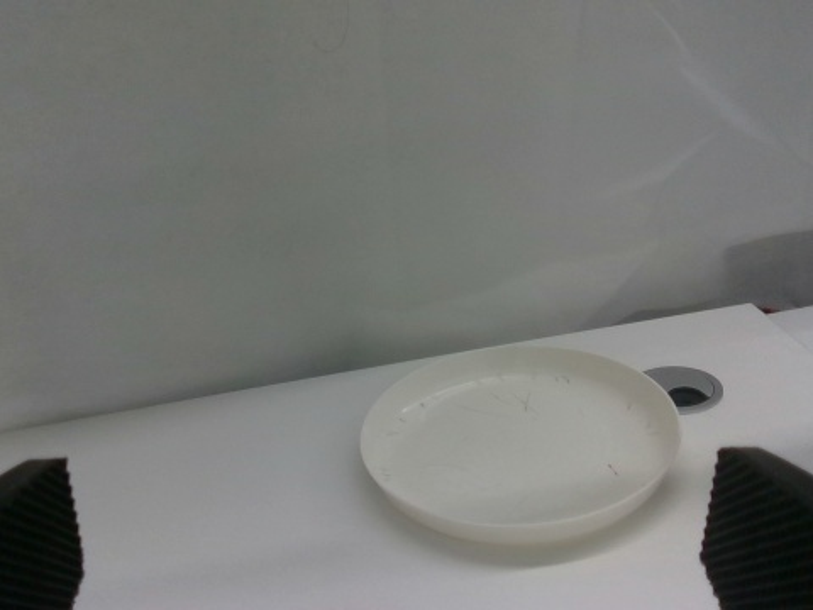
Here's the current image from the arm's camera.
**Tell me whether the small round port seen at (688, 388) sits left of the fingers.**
no

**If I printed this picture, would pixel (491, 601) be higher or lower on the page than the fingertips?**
lower

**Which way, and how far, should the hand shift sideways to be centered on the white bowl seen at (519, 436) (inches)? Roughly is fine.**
3 to the right

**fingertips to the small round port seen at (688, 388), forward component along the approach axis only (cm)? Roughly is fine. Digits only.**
34

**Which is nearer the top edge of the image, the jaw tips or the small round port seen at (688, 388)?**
the small round port seen at (688, 388)

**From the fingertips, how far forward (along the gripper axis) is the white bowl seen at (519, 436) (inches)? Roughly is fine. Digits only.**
12

